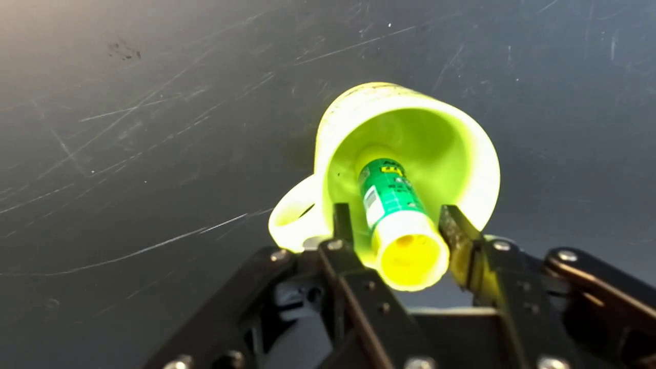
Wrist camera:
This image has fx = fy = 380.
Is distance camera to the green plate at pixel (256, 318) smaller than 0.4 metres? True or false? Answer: Not in frame
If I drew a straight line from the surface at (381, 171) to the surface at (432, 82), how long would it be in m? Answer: 0.085
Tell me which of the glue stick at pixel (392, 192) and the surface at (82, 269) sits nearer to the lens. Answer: glue stick at pixel (392, 192)
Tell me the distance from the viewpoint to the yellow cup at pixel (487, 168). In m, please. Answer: 0.172
